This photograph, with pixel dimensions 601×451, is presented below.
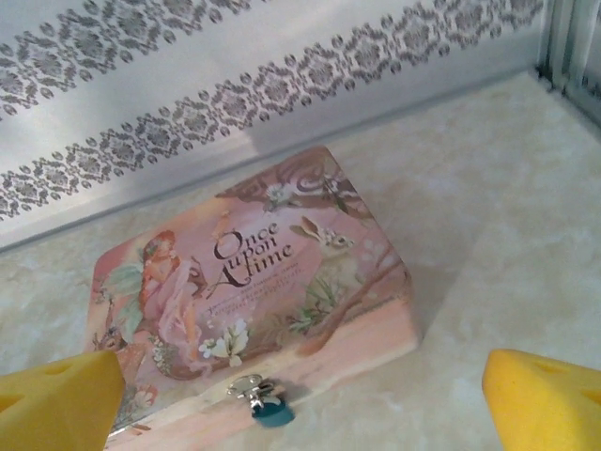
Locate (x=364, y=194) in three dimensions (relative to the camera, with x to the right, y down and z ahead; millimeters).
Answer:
(69, -37, 398)

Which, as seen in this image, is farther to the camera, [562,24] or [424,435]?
[562,24]

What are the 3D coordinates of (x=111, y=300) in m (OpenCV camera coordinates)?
(-0.157, 0.059, 0.305)

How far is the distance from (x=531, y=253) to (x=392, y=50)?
0.29 meters

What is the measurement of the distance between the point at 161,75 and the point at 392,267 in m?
0.38

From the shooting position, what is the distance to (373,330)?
234 mm

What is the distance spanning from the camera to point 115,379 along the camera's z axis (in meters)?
0.09

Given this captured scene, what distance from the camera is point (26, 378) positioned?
2.93 inches

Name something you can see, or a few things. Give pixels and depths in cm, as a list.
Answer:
- pink tin (254, 272): 27.2 cm
- teal padlock (270, 408): 25.0 cm
- table (488, 235): 31.7 cm

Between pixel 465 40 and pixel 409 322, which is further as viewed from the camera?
pixel 465 40

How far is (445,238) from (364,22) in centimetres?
26.7

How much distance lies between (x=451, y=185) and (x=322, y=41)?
22.7cm

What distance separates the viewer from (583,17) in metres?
0.40

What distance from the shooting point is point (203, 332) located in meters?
0.25

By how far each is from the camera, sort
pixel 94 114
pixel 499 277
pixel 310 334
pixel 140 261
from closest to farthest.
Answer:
pixel 310 334, pixel 499 277, pixel 140 261, pixel 94 114

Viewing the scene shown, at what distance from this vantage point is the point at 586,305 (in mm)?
256

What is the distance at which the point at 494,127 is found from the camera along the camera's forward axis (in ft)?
1.29

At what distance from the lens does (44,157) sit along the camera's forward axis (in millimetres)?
522
